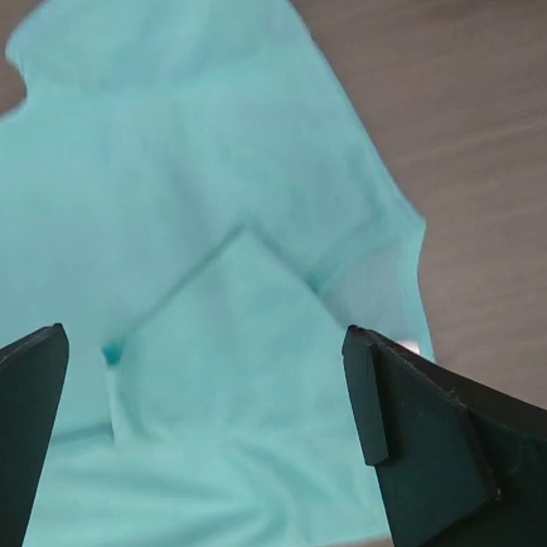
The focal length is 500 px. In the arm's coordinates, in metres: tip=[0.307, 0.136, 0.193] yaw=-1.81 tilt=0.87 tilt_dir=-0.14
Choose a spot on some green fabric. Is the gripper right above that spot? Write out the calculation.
Green fabric: pixel (183, 194)
Going straight down, the gripper lands at: (242, 306)
Gap right in the image ≈ -0.040 m
Gap up in the image ≈ 0.074 m
Image right, in the arm's axes = (cos(yaw), sin(yaw)) = (cos(-1.81), sin(-1.81)) = (-0.237, -0.972)
Image up, in the arm's axes = (-sin(yaw), cos(yaw)) = (0.972, -0.237)
Move = gap right * image right + gap up * image up = -0.040 * (-0.237, -0.972) + 0.074 * (0.972, -0.237) = (0.081, 0.021) m
New position = tip + move = (0.307, 0.136) + (0.081, 0.021) = (0.388, 0.157) m
Distance to move = sqrt(0.081^2 + 0.021^2) = 0.084 m
Lined up (within 0.02 m)? 0.084 >= 0.02, so no
